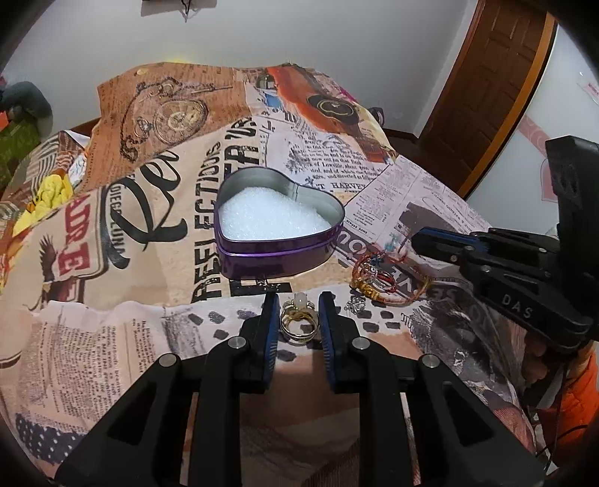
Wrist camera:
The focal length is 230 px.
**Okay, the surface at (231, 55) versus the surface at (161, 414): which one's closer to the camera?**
the surface at (161, 414)

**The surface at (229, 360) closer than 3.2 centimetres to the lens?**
no

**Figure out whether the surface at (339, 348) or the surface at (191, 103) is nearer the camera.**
the surface at (339, 348)

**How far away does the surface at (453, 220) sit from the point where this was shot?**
25.2 centimetres

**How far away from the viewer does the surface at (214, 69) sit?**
54.7 centimetres

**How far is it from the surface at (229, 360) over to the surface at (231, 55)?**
146.2 centimetres

